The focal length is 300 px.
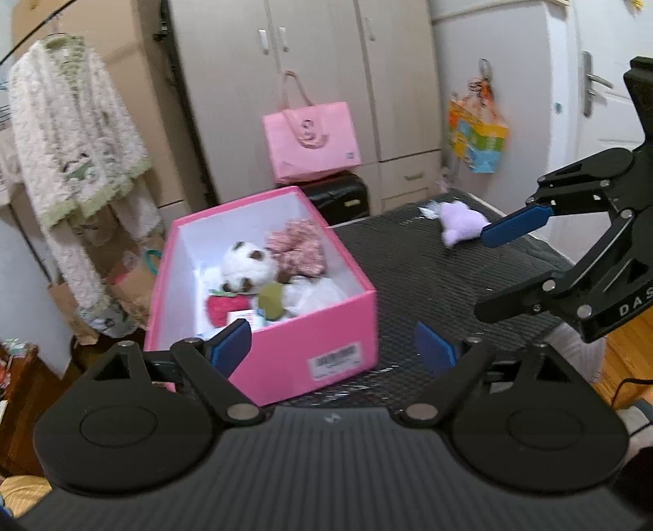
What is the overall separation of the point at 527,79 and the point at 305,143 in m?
0.801

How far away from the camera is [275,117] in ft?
3.323

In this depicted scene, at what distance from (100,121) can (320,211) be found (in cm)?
89.2

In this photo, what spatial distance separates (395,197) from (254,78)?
32.44 inches

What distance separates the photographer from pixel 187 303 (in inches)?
14.79

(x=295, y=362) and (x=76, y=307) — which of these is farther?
(x=76, y=307)

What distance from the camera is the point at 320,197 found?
1.050 m

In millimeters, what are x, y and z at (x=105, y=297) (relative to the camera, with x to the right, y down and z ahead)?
(-747, 151, 807)

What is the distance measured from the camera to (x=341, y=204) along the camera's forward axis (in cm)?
107.1

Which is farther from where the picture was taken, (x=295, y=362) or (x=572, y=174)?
(x=295, y=362)

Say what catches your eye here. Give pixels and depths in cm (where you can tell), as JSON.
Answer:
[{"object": "pink floral cloth", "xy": [296, 246], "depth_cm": 42.4}, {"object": "knitted cardigan", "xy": [73, 134]}, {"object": "pink box", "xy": [327, 326], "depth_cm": 24.3}, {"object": "white panda plush", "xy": [245, 264], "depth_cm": 39.7}, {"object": "red strawberry plush", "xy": [223, 306], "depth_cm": 35.8}, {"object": "black suitcase", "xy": [338, 197], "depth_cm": 105.8}]

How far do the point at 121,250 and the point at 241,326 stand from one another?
1382 mm

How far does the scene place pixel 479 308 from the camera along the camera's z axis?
0.500 feet

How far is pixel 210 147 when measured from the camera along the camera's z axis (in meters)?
1.039

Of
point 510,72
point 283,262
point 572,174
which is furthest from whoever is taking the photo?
point 510,72

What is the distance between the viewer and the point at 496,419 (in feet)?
0.161

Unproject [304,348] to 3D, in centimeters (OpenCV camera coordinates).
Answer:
(-2.1, 8.1, 24.8)

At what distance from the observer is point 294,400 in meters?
0.281
